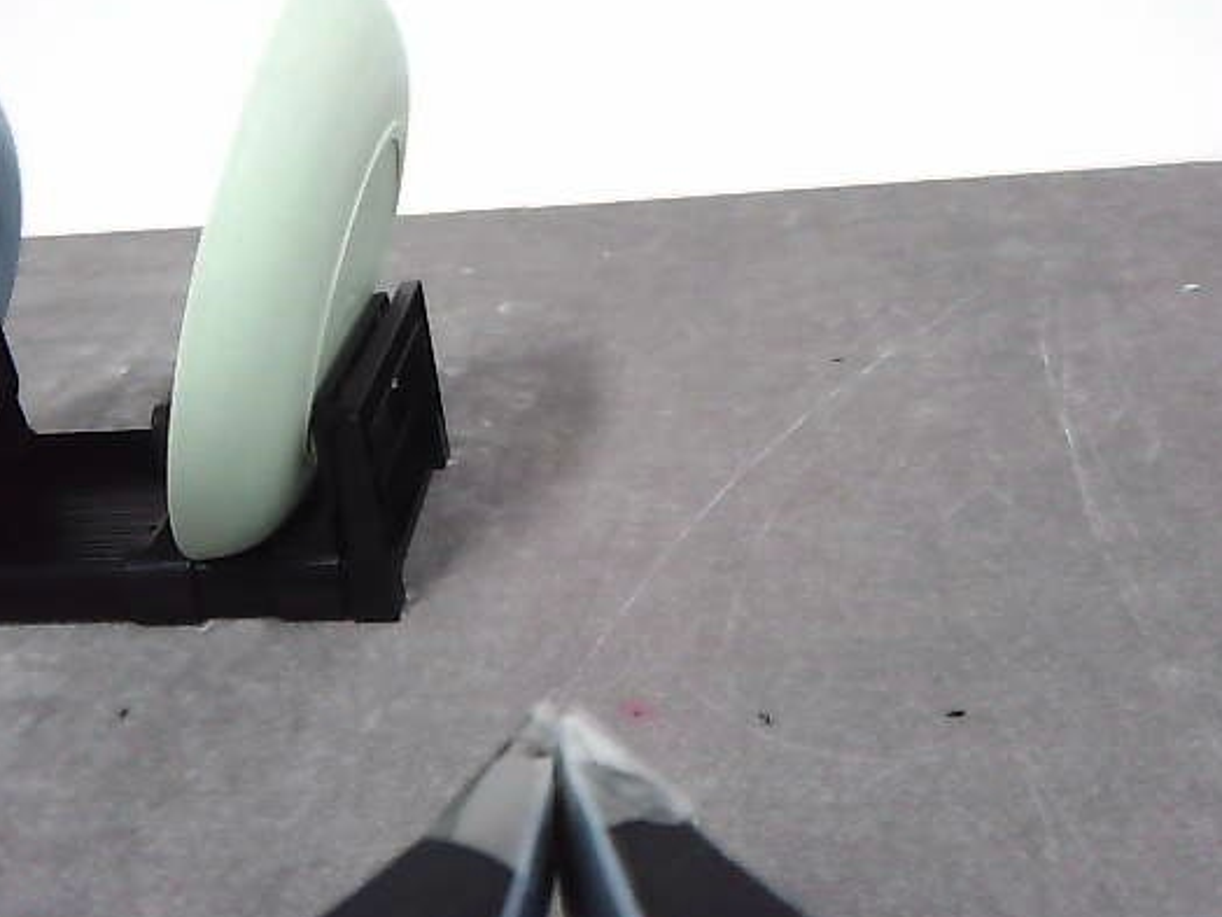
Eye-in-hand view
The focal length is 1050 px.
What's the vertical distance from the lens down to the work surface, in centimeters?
21.4 centimetres
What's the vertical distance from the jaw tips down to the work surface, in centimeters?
11.9 centimetres
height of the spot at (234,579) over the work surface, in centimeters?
1.6 centimetres
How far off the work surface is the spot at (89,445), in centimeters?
1.6 centimetres
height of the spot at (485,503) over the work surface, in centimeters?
0.0 centimetres
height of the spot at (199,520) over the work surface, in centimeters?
5.7 centimetres
